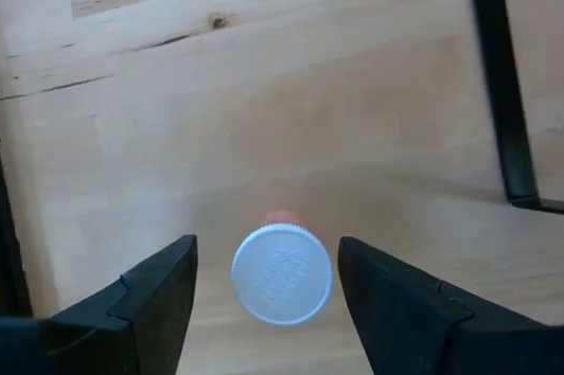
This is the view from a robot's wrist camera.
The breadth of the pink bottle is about 2.7 centimetres.
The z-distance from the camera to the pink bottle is 9.0 centimetres.
